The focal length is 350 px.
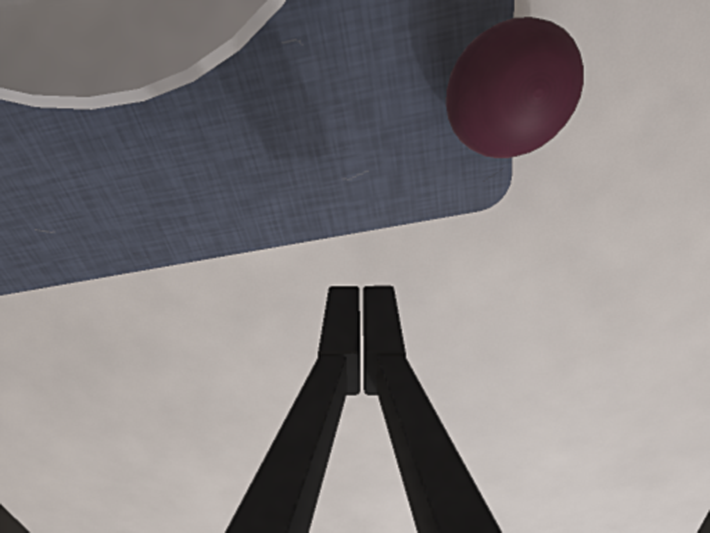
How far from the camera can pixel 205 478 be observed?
0.24 metres

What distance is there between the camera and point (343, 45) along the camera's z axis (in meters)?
0.12

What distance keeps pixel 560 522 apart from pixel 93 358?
1.095 feet

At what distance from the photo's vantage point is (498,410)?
0.669 feet

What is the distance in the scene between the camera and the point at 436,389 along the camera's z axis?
0.20 metres

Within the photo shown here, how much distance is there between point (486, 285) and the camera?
0.545ft

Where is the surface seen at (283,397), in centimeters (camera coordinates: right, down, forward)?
(-4.2, 7.7, 20.2)

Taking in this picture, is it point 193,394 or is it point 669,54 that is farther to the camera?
point 193,394

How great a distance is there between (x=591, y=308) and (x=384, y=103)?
0.461ft

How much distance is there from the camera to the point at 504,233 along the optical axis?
0.15m

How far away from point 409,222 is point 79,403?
0.22 meters

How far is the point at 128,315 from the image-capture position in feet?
0.58

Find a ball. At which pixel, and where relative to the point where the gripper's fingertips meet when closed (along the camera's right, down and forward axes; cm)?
(515, 88), offset (4.1, -6.1, -2.1)

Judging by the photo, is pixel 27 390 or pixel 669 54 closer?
pixel 669 54

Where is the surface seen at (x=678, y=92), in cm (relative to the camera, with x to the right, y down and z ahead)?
(12.0, -6.5, 12.8)

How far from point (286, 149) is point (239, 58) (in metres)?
0.03

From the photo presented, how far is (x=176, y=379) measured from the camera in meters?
0.20

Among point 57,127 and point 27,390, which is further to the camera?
point 27,390
